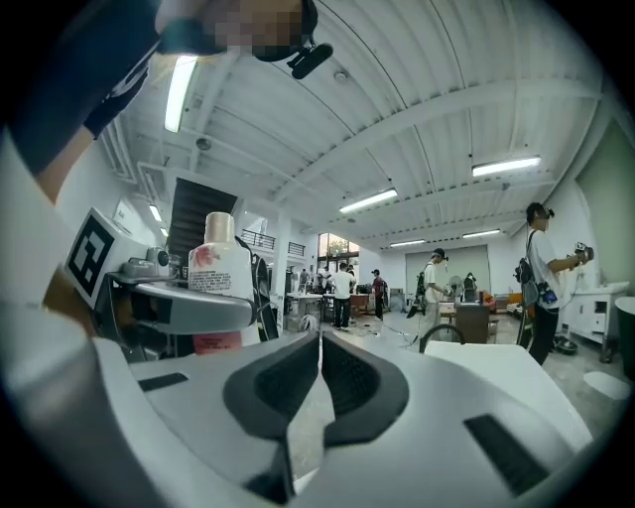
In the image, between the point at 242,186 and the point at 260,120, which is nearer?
the point at 260,120

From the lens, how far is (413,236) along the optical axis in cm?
473.4

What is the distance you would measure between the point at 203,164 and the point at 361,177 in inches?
114.18

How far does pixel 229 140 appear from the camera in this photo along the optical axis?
169.5cm

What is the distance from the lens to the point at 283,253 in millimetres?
3269

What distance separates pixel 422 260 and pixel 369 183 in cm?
396.2

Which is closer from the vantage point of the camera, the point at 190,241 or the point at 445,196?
the point at 445,196

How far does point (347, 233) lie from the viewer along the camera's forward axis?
5.071 m

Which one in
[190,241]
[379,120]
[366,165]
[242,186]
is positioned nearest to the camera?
[379,120]

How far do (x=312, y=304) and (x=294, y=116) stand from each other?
3.778 metres

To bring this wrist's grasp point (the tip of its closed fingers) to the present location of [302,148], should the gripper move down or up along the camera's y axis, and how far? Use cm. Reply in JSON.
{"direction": "up", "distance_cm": 165.6}

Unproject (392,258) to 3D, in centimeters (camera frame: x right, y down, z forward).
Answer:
(271.4, 14.5, 540.6)

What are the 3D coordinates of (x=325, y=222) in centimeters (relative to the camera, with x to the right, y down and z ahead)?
(14.3, -96.0, 444.3)

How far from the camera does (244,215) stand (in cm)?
297.8

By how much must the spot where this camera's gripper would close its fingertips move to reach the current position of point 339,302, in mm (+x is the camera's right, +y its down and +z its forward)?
(463, 1111, 3458)

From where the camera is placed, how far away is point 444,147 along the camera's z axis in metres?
1.550

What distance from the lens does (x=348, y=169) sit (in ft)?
7.793

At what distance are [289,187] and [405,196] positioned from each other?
2.521 metres

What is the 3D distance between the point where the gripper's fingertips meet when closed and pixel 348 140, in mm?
2356

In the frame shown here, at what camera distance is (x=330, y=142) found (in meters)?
1.848

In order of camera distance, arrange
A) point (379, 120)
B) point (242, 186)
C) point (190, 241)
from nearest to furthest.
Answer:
1. point (379, 120)
2. point (242, 186)
3. point (190, 241)

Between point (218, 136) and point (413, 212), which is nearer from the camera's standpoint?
point (218, 136)

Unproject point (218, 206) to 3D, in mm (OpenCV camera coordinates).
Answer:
(-2375, -1110, 3002)

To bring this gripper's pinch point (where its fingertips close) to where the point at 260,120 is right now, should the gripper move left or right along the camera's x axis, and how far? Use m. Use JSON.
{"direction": "left", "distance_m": 0.769}

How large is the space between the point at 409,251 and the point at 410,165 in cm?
387.3

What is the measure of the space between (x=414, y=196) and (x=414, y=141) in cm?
156.5

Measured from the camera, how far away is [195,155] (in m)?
1.631
